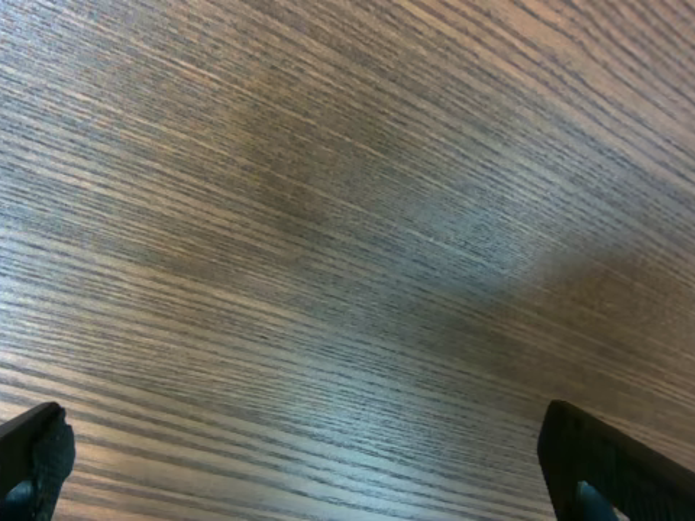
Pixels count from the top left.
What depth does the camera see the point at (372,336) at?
14.4 cm.
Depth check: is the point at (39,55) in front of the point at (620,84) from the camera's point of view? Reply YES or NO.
YES.
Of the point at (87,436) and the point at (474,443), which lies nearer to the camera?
The point at (87,436).
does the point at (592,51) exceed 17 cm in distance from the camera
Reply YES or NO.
NO.
